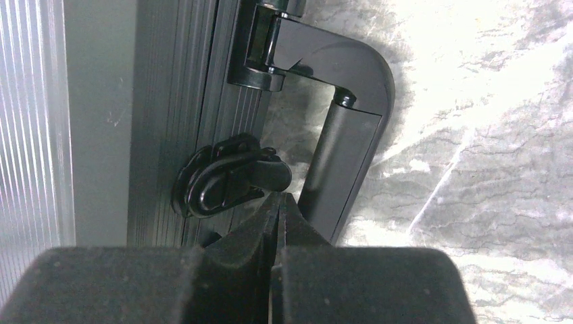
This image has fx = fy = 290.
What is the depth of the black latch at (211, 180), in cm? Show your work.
True span ≈ 5.1 cm
Edge pixels: (173, 194), (278, 156)
Apparent span = √((278 - 173)² + (194 - 156)²) = 112 px
Depth = focal length × true span / apparent span = 290 × 5.1 / 112 = 13.2 cm
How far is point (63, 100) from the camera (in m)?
0.075
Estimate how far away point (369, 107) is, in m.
0.120
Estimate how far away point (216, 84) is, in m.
0.106
